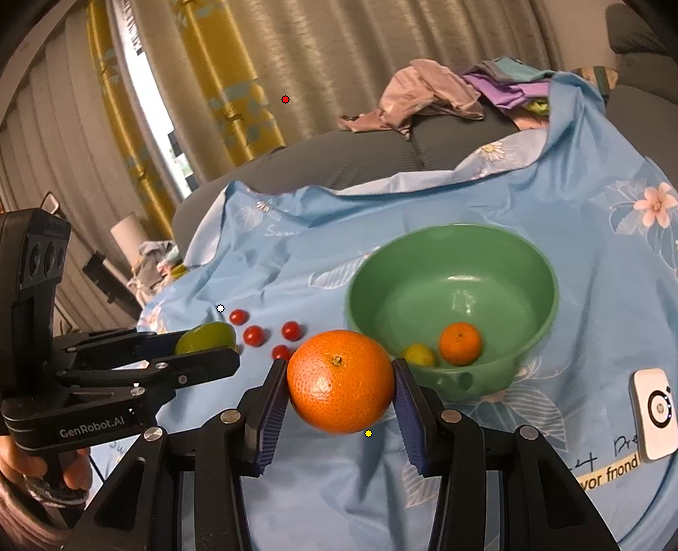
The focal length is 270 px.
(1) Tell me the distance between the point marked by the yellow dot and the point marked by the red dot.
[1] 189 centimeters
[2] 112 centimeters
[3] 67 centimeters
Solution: [2]
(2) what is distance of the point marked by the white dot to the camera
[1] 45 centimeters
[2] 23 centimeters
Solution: [1]
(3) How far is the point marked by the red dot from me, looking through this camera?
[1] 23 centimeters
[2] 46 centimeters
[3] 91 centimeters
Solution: [3]
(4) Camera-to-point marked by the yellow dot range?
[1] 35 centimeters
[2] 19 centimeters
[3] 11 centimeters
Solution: [2]
